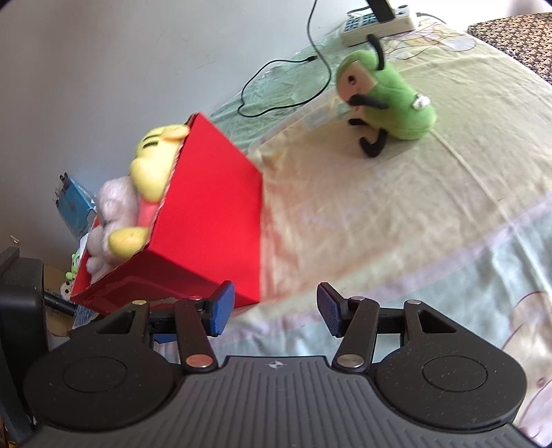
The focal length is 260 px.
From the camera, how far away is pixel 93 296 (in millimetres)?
254

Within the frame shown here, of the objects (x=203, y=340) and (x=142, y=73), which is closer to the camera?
(x=203, y=340)

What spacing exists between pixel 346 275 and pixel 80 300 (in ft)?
1.161

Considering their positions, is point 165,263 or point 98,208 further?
point 98,208

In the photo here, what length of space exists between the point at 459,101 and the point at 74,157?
1.095 metres

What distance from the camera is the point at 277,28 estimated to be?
0.502 metres

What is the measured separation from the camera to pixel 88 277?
1.102 ft

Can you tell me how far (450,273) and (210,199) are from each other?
0.721 feet

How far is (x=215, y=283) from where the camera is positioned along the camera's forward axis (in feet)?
0.697

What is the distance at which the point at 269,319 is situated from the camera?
0.762 ft

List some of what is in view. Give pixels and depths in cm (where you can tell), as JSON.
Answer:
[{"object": "pale pink plush", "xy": [110, 214], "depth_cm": 22.2}, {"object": "black cable", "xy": [283, 75]}, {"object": "red box", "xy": [214, 214], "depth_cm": 24.2}, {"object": "red shirt", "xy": [148, 212], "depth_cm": 21.0}, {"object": "white power strip", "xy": [377, 31], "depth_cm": 35.9}]

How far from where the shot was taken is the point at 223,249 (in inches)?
9.25

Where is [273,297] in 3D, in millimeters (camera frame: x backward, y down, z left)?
(-243, 71, 4)

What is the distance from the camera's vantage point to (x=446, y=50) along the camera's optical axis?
254 millimetres

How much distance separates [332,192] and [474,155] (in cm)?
15.4

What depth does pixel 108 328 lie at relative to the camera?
6.6 centimetres

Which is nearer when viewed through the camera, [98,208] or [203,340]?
[203,340]

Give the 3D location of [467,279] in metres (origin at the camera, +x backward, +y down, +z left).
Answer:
(-0.144, 0.040, -0.136)
